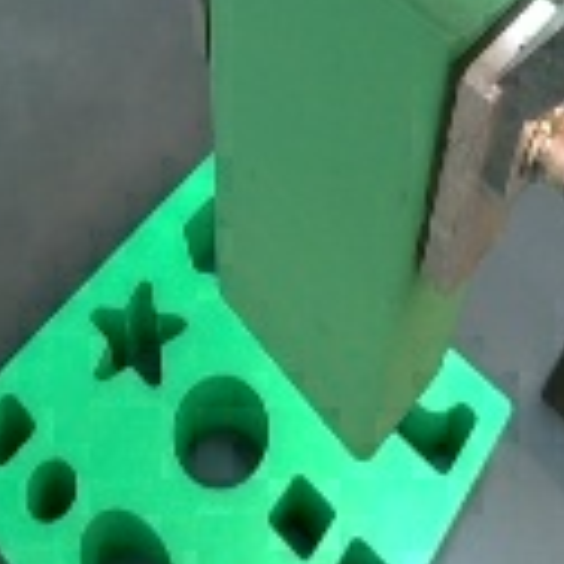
In this image, the depth of the green board at column 69, row 521 is roughly 35.4 centimeters.
In camera coordinates, the spot at column 261, row 149 has a depth of 15.8 centimeters.
The green board at column 69, row 521 and the spot at column 288, row 454 sit about 11.5 centimeters from each other.
Measured from the camera, the farther of the spot at column 230, row 548 and the spot at column 409, row 235 is the spot at column 230, row 548.
The camera sees the spot at column 346, row 199 at a depth of 14.2 centimeters.
The spot at column 288, row 454 lies at roughly 37.7 centimeters from the camera.
